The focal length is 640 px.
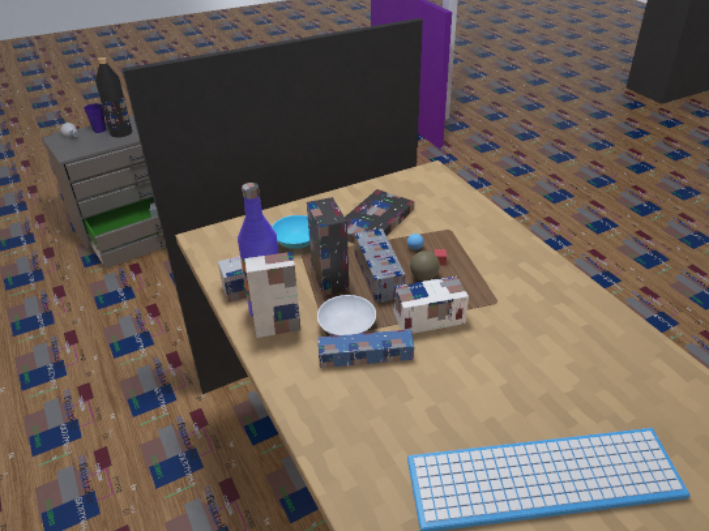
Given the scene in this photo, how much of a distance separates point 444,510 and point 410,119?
4.048 ft

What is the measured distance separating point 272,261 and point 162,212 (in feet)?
1.956

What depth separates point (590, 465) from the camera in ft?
3.399

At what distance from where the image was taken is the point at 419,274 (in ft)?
4.606

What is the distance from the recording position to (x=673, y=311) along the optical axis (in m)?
2.381

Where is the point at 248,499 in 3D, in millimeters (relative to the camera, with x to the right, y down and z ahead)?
(-293, 652, 1838)

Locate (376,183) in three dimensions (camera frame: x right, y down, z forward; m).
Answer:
(0.063, -0.231, 1.776)

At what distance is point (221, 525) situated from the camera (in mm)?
1781

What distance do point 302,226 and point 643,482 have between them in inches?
37.13

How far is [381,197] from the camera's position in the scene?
1666 millimetres

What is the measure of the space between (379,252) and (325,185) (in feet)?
1.793

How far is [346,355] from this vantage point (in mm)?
1228

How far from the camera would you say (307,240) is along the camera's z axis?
150.7 cm

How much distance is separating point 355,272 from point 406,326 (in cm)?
23.2

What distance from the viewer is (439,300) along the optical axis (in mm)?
1270

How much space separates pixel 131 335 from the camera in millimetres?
2362

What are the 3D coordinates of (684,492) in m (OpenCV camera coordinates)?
(0.525, 0.360, 0.994)
